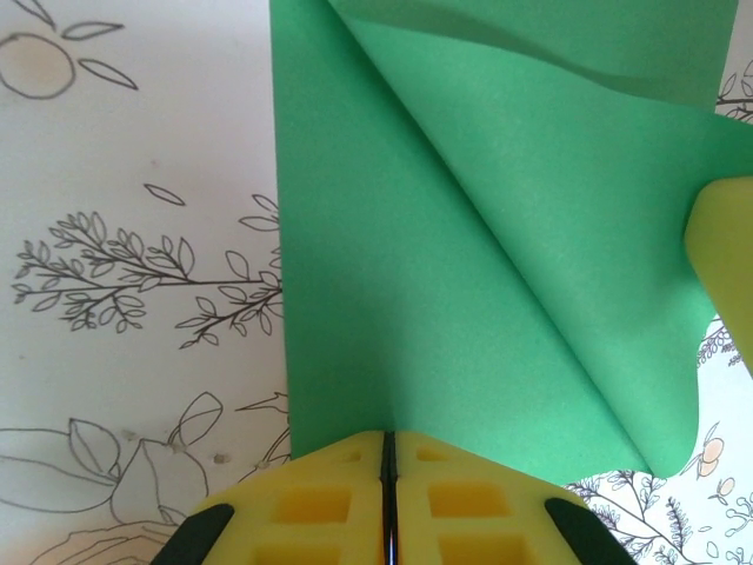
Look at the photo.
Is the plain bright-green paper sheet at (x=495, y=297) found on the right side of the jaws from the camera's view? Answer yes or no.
yes
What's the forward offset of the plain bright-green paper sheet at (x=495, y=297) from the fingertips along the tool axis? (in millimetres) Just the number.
12
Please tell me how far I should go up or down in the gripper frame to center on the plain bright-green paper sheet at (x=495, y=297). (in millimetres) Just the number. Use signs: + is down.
-29
